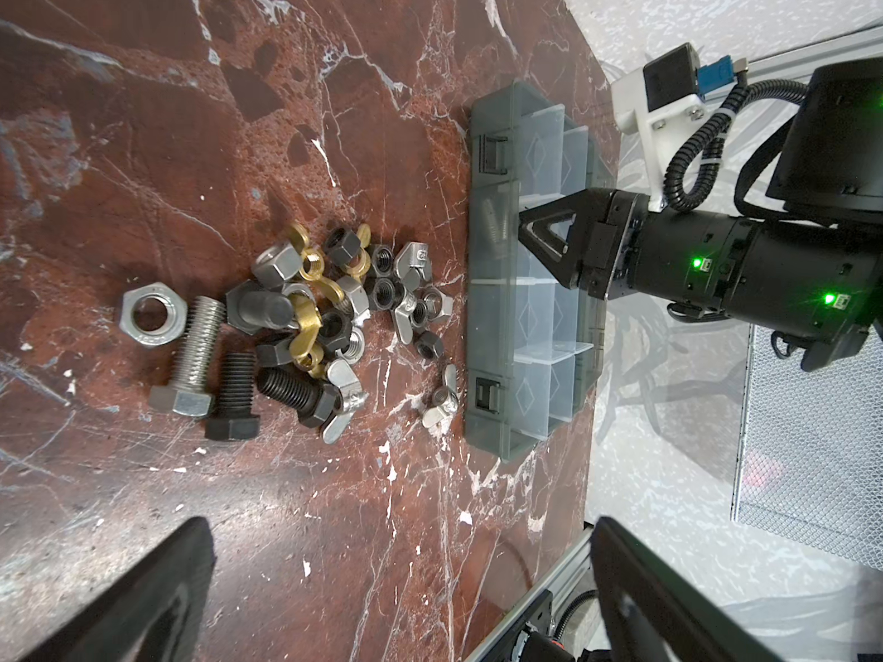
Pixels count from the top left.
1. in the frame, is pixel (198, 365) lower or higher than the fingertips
higher
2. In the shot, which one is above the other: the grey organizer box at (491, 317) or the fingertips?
the grey organizer box at (491, 317)
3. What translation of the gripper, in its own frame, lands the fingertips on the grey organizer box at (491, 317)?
right: 7.7 centimetres, down: 5.3 centimetres, forward: 23.3 centimetres
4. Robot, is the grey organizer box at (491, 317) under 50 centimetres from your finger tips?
yes
